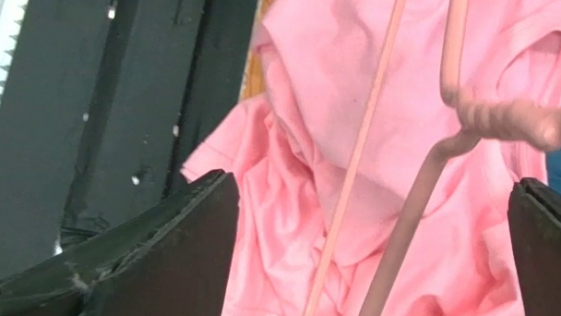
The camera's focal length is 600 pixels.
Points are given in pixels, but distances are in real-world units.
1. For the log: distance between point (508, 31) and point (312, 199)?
19.0 centimeters
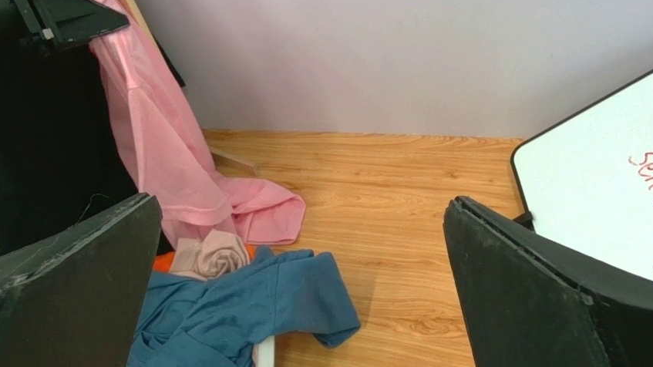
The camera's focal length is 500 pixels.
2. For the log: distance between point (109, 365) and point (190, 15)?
76.4 centimeters
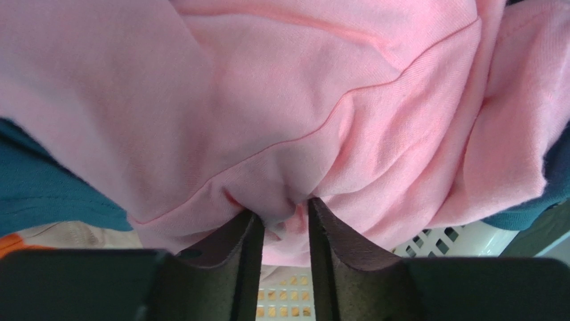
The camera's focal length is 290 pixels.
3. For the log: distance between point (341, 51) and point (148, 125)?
6.6 centimeters
